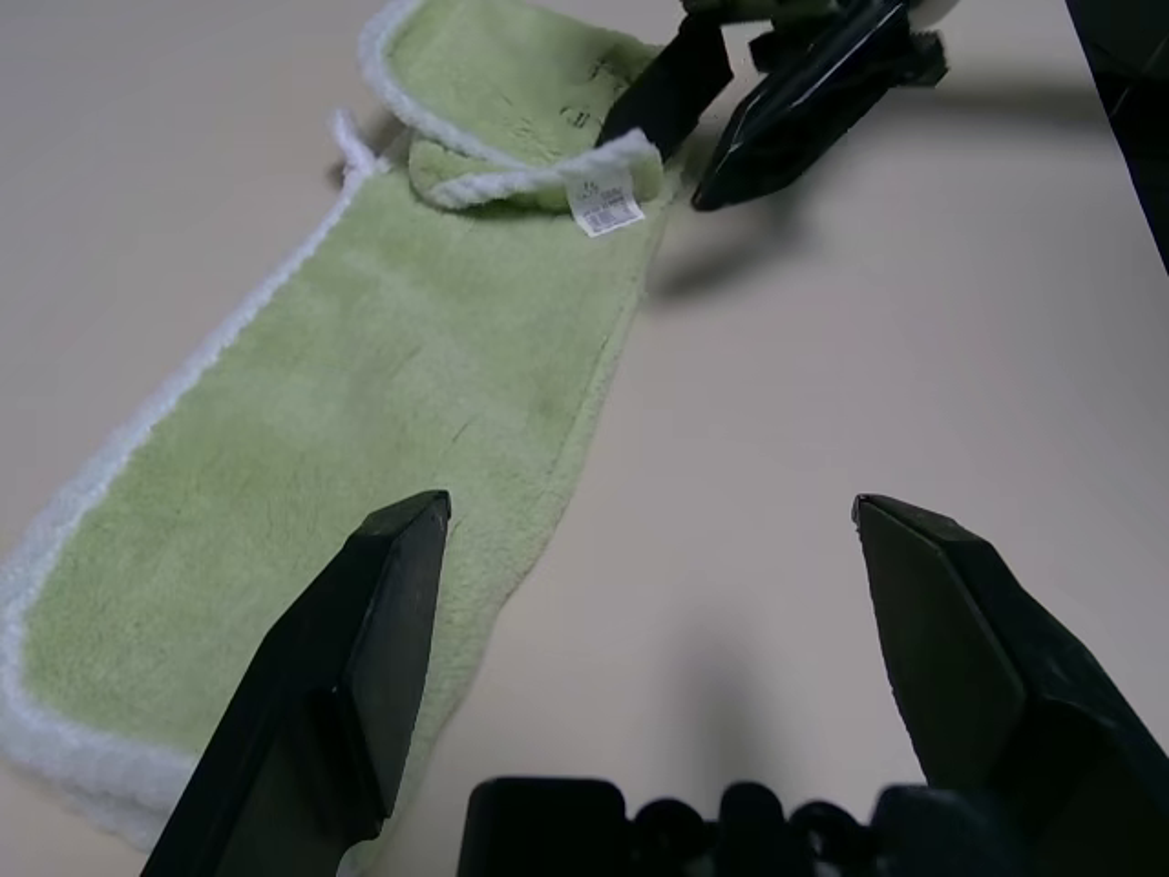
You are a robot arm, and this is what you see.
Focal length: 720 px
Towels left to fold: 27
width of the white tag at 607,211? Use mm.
Around 26 millimeters.
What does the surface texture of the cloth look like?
Soft and fuzzy
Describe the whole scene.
A green cloth with fluffy white edging lies on a pale tabletop, with its far end folded over. Two dark gripper fingers reach in from the bottom of the view, and another dark gripper is at the folded end of the cloth near the top.
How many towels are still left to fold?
27 towels
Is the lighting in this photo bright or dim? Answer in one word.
Dim
